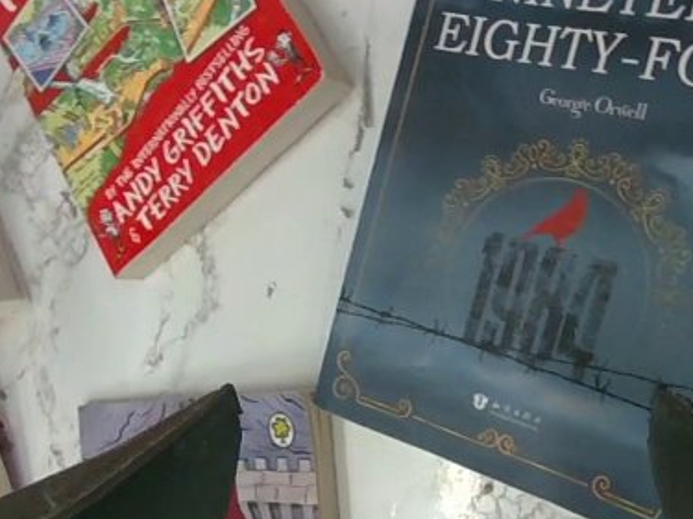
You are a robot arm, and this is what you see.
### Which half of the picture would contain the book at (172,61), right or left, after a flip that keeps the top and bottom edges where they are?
Right.

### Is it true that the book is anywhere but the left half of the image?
No.

